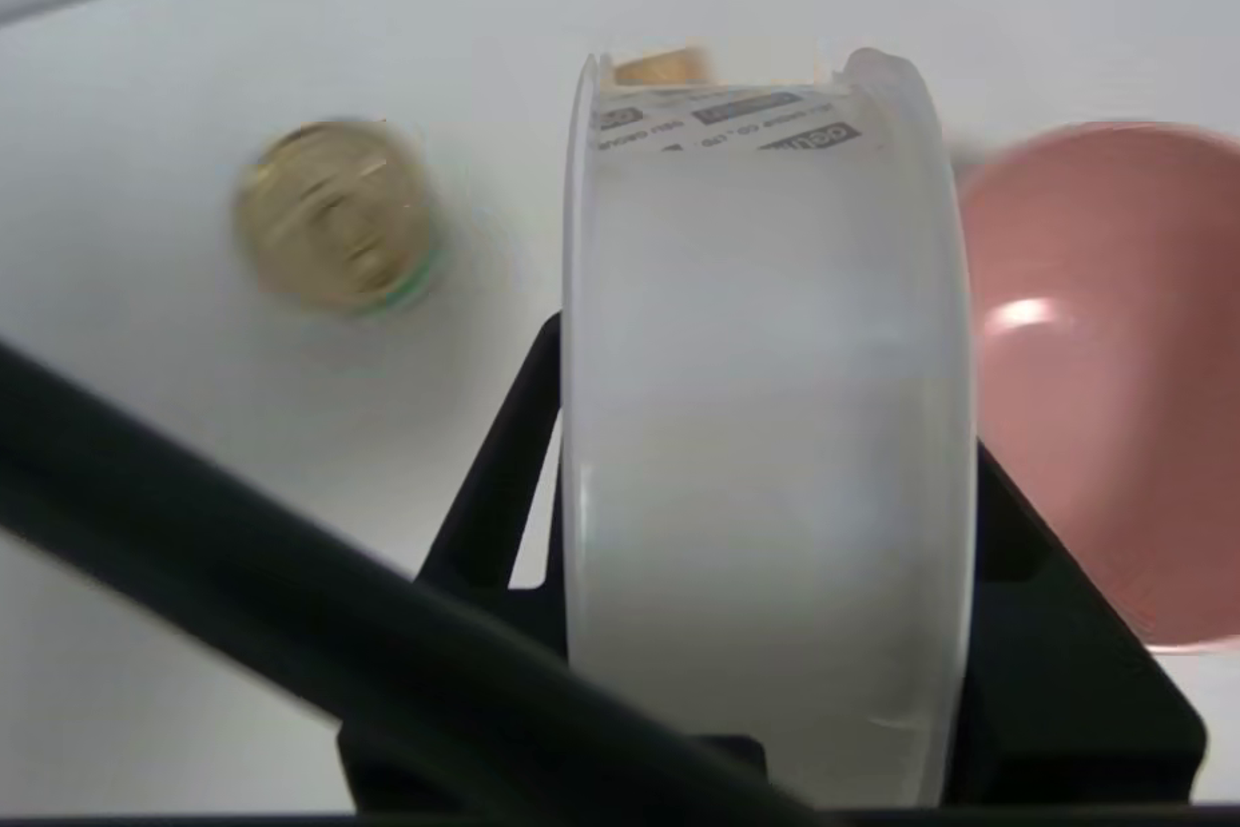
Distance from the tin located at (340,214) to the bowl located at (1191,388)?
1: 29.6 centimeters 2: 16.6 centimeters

1

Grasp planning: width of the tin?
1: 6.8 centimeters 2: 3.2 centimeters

1

